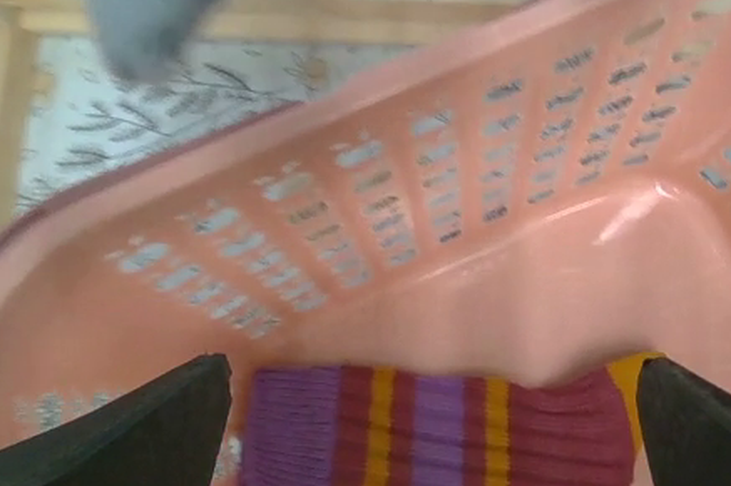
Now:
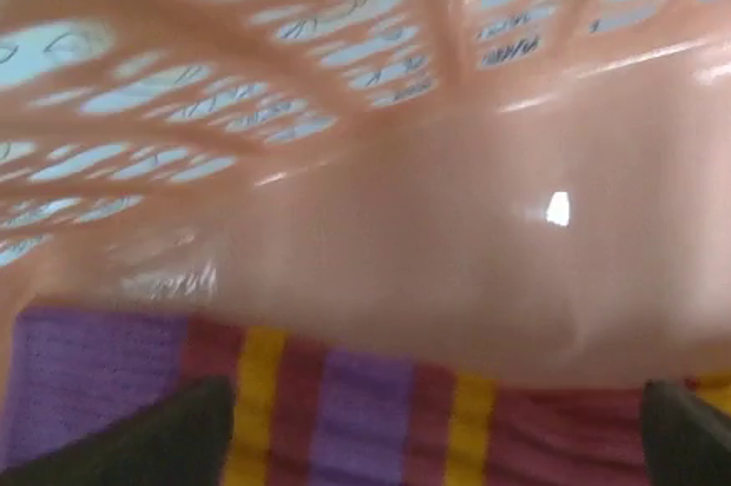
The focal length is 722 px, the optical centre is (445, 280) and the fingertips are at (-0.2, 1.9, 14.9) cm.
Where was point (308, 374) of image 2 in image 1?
[409, 387]
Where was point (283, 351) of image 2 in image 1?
[394, 376]
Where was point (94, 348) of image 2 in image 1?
[298, 388]
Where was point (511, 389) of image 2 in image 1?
[517, 384]
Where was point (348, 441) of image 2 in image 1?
[432, 420]
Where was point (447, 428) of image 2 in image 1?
[485, 408]
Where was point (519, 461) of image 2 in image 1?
[527, 421]
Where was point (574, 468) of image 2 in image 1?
[559, 420]
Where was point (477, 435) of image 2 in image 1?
[502, 410]
